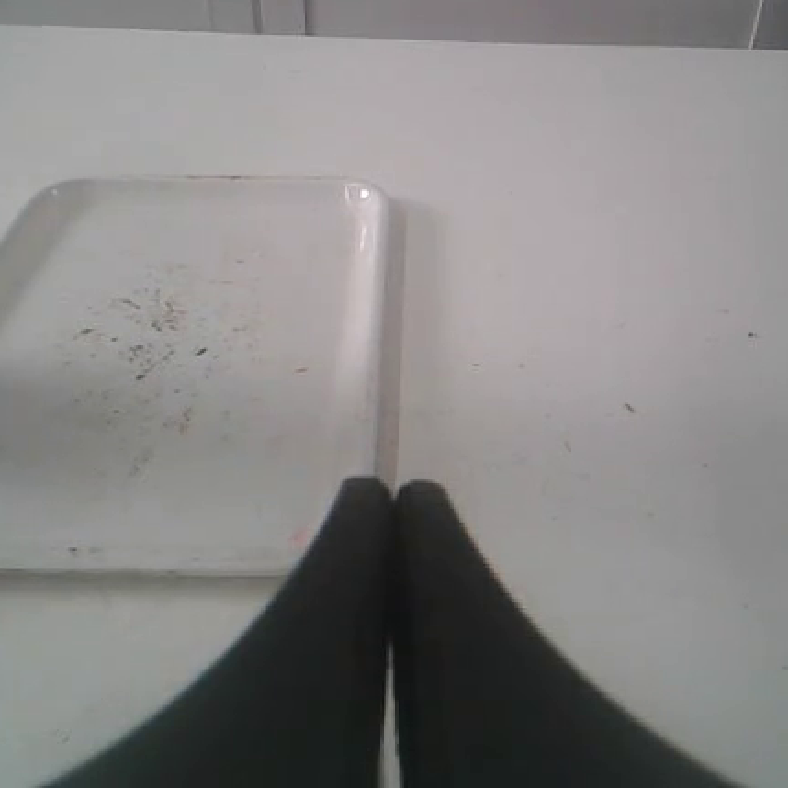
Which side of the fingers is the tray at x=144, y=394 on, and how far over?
10.0cm left
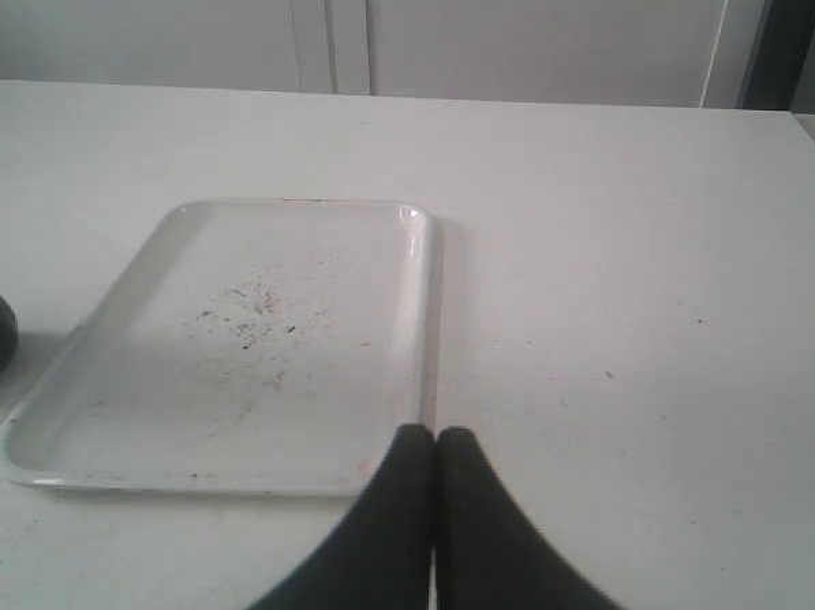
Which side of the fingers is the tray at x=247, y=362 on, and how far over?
10.0cm left
